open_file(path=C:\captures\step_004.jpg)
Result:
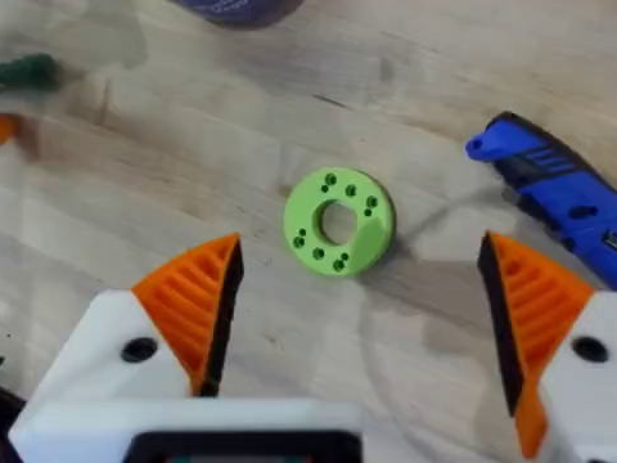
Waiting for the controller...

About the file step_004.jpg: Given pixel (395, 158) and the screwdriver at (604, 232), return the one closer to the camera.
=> screwdriver at (604, 232)
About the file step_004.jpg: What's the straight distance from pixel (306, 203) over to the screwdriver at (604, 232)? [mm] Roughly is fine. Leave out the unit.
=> 216
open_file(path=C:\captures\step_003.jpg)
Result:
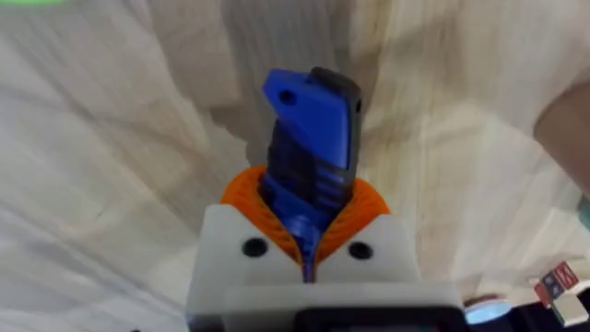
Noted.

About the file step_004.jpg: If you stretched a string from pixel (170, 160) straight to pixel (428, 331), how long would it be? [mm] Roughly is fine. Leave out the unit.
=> 276
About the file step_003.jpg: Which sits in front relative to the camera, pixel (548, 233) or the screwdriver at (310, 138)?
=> screwdriver at (310, 138)
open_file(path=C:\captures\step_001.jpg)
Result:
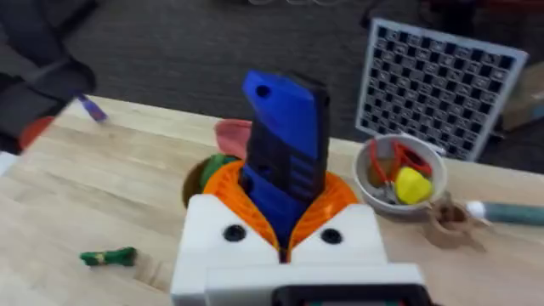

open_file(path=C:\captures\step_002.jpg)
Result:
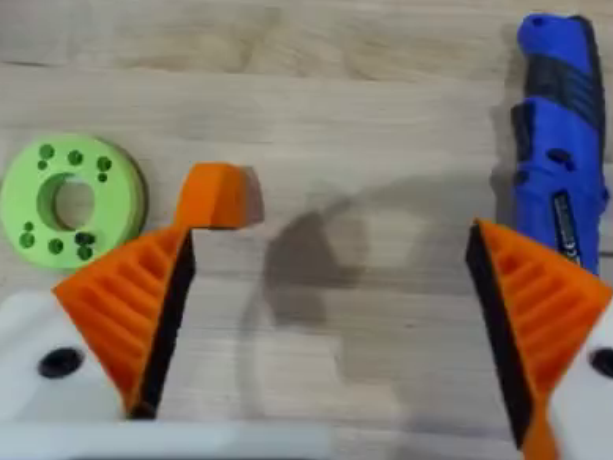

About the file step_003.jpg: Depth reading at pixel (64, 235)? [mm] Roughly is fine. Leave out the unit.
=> 250
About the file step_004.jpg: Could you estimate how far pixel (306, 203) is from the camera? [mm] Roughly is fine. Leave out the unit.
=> 381
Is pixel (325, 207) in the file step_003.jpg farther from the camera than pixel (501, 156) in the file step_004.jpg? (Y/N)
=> N
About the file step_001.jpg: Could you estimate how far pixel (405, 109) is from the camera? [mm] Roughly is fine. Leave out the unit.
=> 1580
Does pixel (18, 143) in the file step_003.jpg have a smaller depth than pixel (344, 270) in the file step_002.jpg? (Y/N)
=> Y
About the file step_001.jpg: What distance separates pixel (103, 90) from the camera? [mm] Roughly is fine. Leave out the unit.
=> 2566
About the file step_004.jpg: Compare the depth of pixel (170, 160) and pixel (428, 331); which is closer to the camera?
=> pixel (428, 331)
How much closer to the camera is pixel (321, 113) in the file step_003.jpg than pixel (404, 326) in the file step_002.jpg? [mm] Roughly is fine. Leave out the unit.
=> 214
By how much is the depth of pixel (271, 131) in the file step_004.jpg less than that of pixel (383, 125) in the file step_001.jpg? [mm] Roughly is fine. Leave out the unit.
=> 1268
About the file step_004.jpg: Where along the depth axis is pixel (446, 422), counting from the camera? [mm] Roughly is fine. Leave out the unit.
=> 372
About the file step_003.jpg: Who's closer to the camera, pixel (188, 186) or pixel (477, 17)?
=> pixel (477, 17)
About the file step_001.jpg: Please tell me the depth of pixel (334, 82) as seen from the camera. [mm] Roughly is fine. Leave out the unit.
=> 2229
